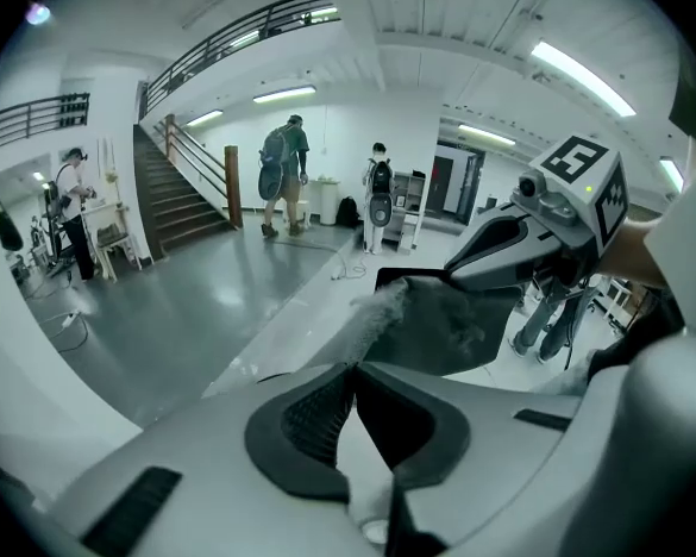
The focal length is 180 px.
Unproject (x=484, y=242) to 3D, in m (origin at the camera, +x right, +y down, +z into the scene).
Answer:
(0.144, -0.038, 0.162)

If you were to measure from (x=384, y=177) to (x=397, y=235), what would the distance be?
3.658 feet

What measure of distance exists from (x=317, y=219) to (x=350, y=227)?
66.0 cm

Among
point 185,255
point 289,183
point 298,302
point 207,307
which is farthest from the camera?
point 289,183

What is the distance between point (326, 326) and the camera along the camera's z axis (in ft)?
4.598

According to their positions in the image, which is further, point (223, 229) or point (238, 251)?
point (223, 229)

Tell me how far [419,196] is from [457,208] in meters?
3.635

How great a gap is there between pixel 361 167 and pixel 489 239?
326.3 cm

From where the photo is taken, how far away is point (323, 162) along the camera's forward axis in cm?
289.7

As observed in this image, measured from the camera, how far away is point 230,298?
110.7 centimetres

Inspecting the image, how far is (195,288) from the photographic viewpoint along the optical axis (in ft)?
3.713

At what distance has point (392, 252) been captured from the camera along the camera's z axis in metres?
2.984

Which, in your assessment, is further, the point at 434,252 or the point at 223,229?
the point at 434,252

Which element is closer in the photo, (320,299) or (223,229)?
(320,299)

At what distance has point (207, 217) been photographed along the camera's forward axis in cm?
224.8

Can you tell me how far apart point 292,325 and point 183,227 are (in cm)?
217.7

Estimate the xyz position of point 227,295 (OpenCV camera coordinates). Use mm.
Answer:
(-844, 122, 1122)

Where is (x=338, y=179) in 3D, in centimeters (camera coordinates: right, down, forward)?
(-16.8, -179.3, 299.1)

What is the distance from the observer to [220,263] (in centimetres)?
150.7

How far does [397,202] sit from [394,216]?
0.228m

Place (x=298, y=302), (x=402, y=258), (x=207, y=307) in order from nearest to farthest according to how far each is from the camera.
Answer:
(x=207, y=307)
(x=298, y=302)
(x=402, y=258)

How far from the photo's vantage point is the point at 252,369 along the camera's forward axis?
86.3 centimetres

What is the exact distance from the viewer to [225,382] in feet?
2.189
